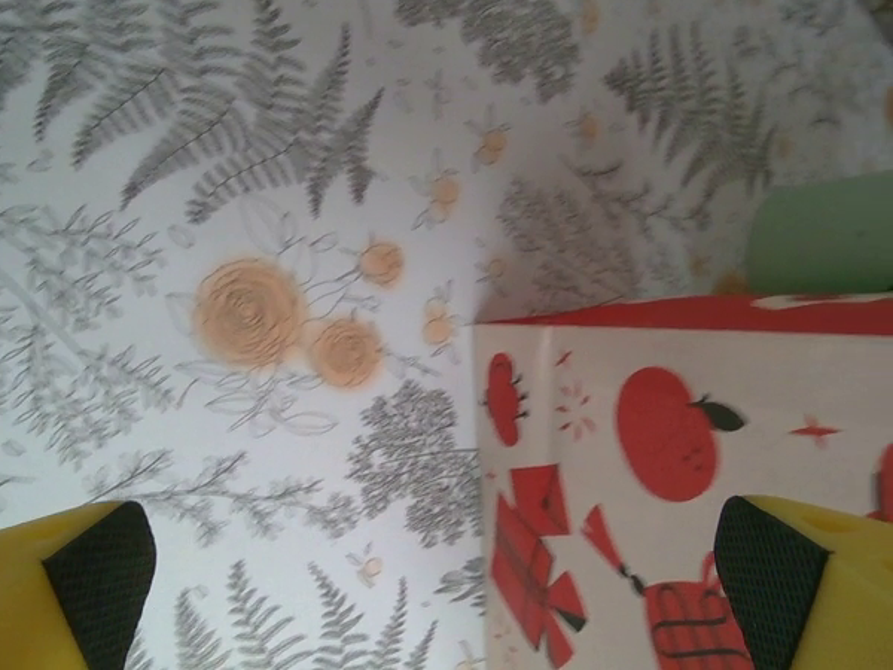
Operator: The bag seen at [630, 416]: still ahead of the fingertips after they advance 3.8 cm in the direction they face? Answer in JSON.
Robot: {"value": true}
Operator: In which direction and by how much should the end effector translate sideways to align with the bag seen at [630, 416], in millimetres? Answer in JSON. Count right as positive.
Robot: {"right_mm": 62}
